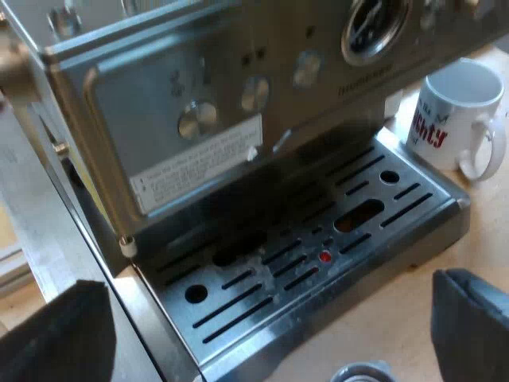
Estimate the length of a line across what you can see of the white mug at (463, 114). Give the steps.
Real span ~ 12.1 cm
Endpoints: (449, 169), (478, 61)
Apparent span = sqrt((478 - 449)**2 + (169 - 61)**2) = 112 px
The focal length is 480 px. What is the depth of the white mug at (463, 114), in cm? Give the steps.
Depth = focal length * real span / apparent span = 480 * 12.1 / 112 = 51.9 cm
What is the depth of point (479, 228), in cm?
50.8
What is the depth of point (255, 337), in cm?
37.9
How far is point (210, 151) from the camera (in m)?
0.223
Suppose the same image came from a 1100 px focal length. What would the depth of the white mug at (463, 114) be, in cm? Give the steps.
Depth = focal length * real span / apparent span = 1100 * 12.1 / 112 = 118.8 cm
